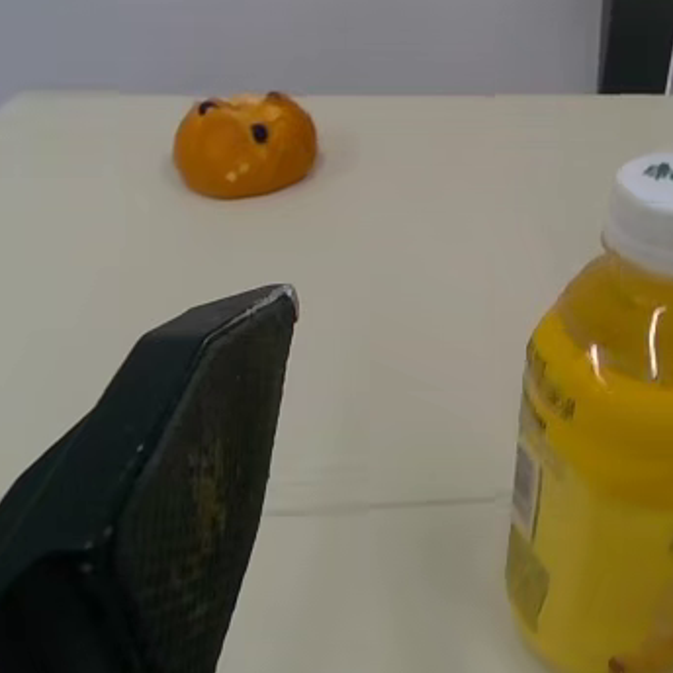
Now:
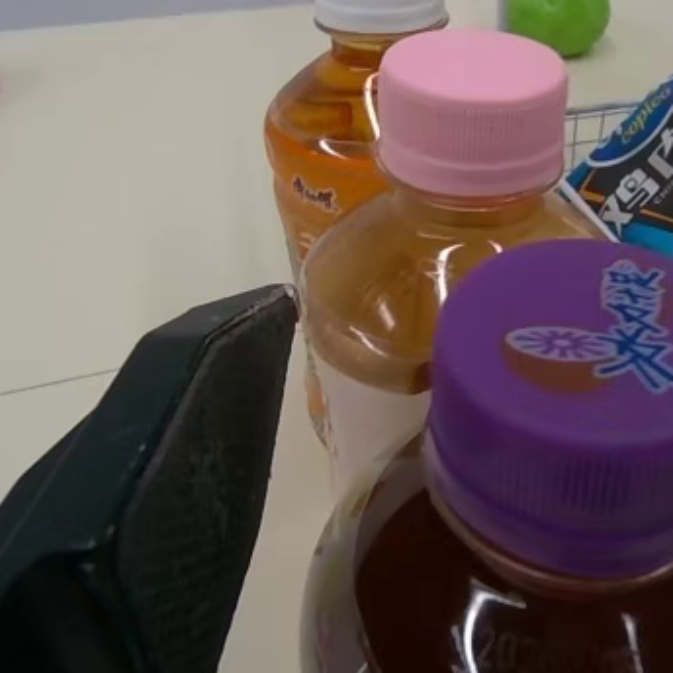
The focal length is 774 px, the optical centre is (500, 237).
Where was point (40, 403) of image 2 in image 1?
[422, 527]
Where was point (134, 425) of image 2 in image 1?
on the gripper
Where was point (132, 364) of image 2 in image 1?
on the gripper
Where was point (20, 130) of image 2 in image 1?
[351, 206]
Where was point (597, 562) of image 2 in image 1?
on the gripper
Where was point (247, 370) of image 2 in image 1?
on the gripper
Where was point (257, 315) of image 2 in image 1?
on the gripper
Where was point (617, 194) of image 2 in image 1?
out of view
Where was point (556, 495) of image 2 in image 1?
on the gripper
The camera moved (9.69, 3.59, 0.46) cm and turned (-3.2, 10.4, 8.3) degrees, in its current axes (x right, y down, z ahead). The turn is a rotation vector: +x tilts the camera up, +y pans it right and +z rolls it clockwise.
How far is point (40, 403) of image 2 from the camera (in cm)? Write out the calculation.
Match in image 1: (422, 527)
Lens distortion: too large to triangulate
Estimated depth ≈ 26.4 cm
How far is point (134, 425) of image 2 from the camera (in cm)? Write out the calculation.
Match in image 1: it moves with the camera, so can't triangulate
Estimated depth ≈ 6.4 cm
